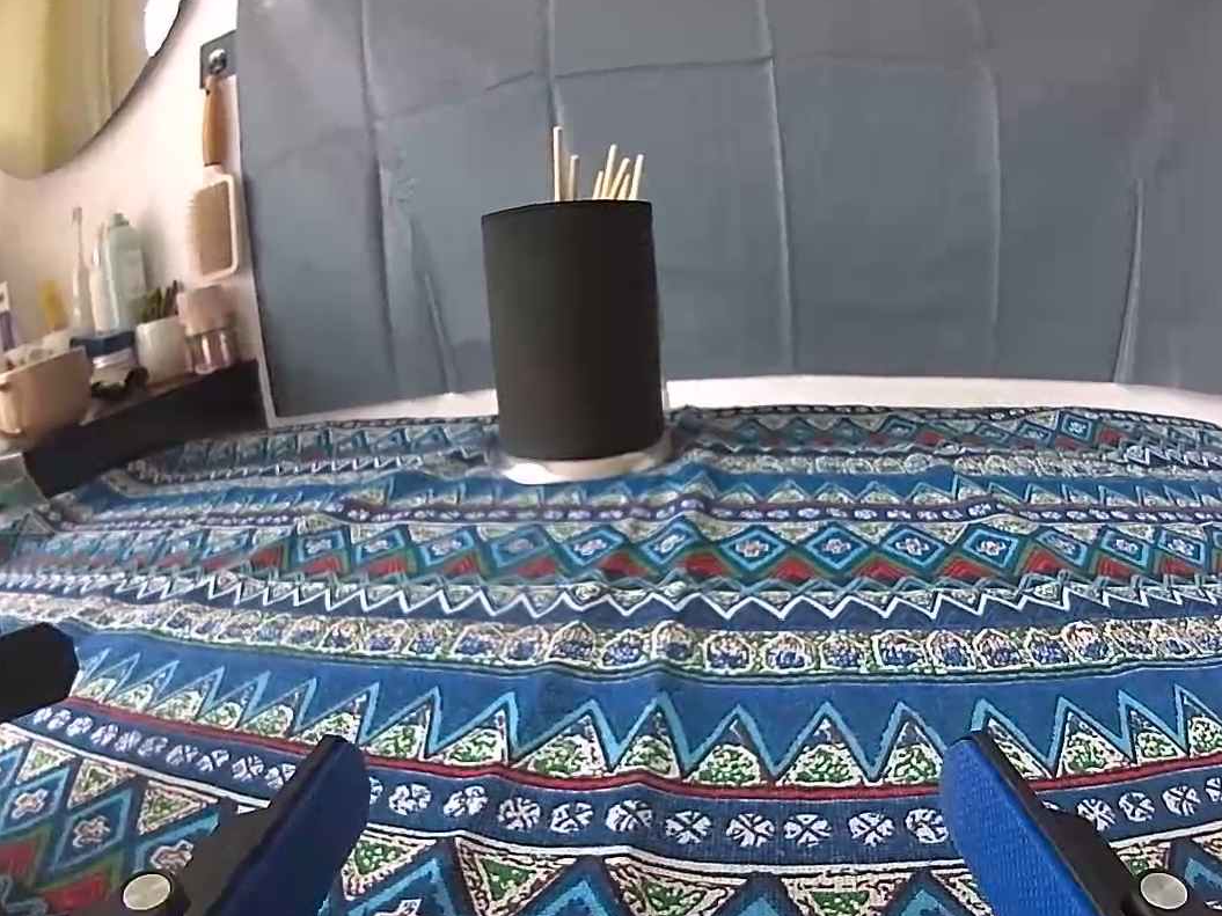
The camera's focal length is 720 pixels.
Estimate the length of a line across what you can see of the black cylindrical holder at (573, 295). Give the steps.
Physical size ≈ 10.3 cm
Edges: (492, 345), (659, 332)
Size in pixels = √((659 − 492)² + (345 − 332)²) = 168 px
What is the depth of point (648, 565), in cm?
30.4
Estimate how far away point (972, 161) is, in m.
0.540
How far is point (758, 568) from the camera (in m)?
0.296
